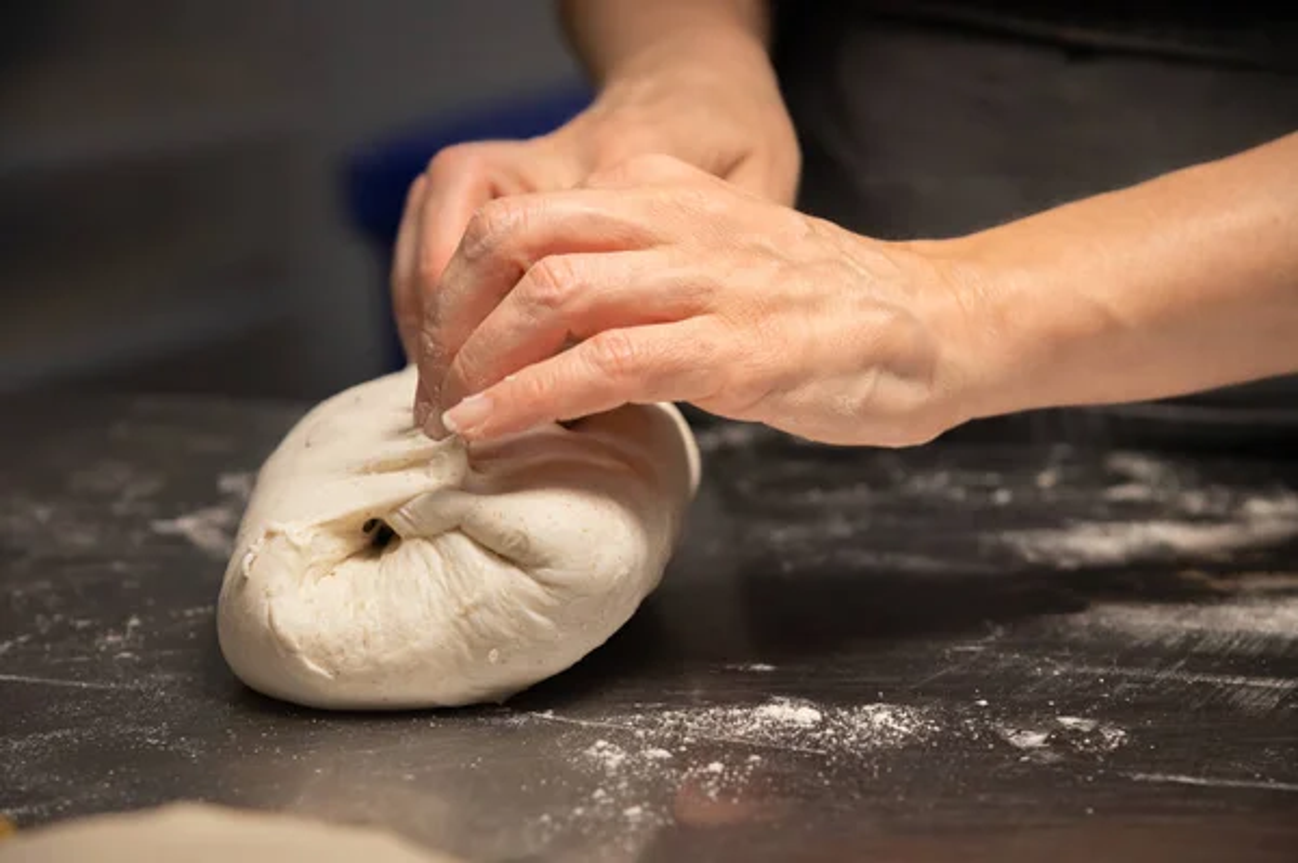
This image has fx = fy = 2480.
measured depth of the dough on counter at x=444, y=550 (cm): 74.3
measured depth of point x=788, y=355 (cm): 71.4
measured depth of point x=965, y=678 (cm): 76.6
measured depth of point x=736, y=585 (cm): 85.5
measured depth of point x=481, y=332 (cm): 71.8
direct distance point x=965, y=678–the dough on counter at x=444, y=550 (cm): 16.6
